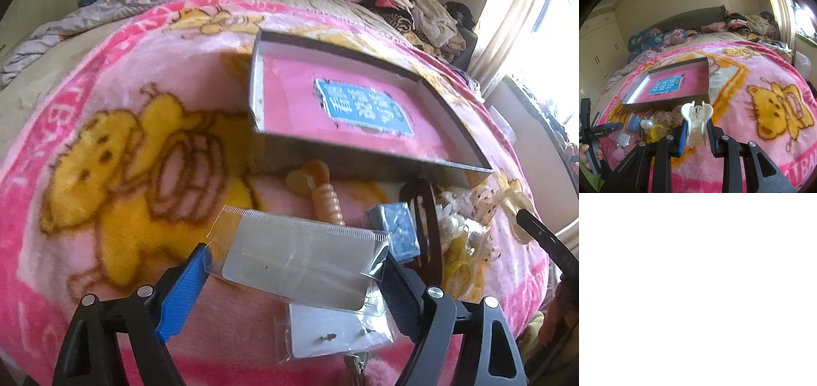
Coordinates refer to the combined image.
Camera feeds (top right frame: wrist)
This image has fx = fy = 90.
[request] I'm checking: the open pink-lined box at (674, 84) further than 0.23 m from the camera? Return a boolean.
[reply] True
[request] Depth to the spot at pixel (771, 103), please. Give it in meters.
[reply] About 0.164 m
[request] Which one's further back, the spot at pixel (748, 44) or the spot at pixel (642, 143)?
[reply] The spot at pixel (748, 44)
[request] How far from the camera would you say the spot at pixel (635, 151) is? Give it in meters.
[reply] About 0.049 m
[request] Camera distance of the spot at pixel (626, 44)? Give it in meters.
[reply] About 1.869 m
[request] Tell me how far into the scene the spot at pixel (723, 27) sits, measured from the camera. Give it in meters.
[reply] About 1.214 m
